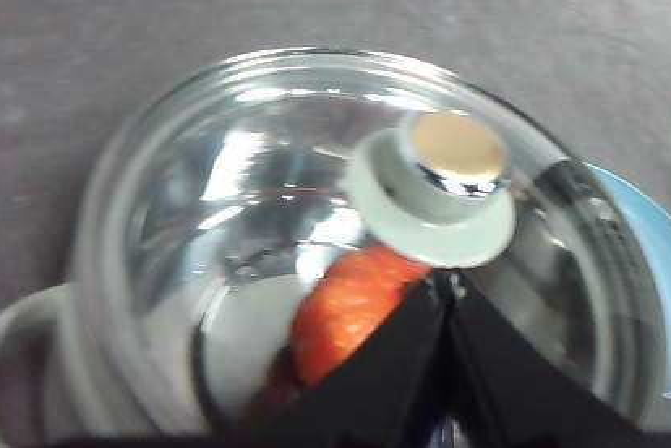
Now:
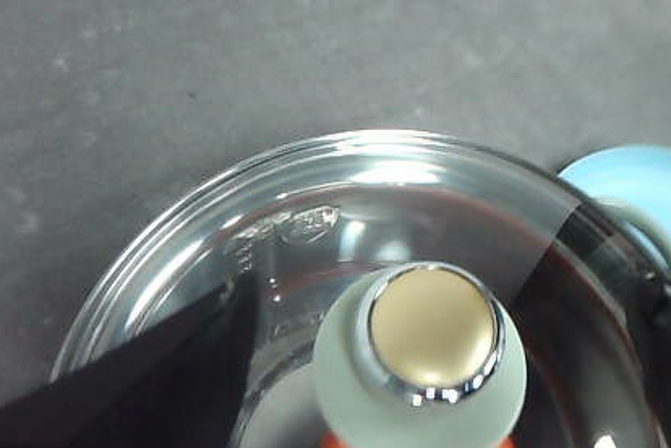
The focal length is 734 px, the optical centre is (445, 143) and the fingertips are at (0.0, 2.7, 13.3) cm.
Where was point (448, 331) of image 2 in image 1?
[466, 151]
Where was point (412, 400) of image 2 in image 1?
[433, 184]
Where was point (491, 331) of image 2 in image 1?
[498, 161]
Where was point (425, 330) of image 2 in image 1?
[450, 147]
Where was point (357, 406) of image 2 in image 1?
[384, 209]
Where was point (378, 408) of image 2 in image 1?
[400, 211]
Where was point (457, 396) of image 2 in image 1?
[466, 193]
